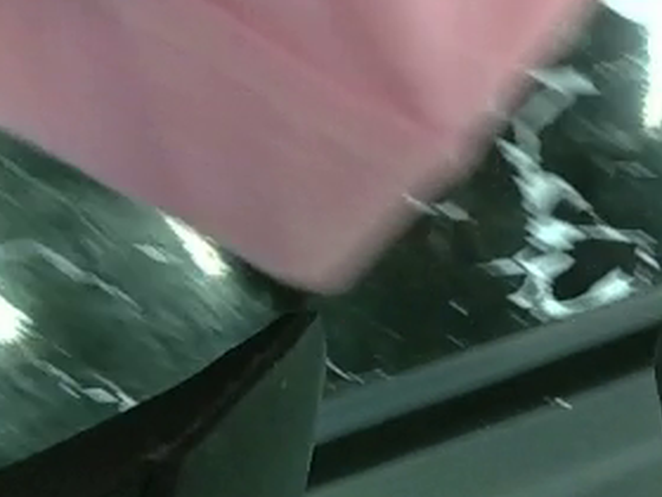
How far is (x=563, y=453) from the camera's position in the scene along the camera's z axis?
0.24 m

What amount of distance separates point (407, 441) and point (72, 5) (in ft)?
0.46

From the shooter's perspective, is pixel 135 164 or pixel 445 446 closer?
pixel 135 164

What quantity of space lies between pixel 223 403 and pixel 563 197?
69mm

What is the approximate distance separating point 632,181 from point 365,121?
53mm

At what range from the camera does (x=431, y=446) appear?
8.51 inches

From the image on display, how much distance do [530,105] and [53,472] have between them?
0.251ft

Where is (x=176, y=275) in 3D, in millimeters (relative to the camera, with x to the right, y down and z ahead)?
(-22, 4, 140)

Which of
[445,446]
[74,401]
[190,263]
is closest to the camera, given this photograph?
[190,263]

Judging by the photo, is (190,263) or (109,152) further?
(190,263)

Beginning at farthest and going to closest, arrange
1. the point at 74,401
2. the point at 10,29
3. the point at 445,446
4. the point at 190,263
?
1. the point at 445,446
2. the point at 74,401
3. the point at 190,263
4. the point at 10,29

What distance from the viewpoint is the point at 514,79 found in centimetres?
12.1

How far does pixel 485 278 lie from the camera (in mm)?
162

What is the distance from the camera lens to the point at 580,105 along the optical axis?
0.13 m

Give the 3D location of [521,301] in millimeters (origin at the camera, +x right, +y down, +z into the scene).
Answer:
(36, 10, 172)

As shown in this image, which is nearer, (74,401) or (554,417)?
(74,401)

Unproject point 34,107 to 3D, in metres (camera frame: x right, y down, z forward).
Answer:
(-0.032, -0.016, 0.108)

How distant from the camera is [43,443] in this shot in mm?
171

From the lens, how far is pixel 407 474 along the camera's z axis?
0.733ft

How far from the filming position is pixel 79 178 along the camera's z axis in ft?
0.39

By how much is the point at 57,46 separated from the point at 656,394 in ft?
0.57

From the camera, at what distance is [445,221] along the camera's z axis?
14.5cm
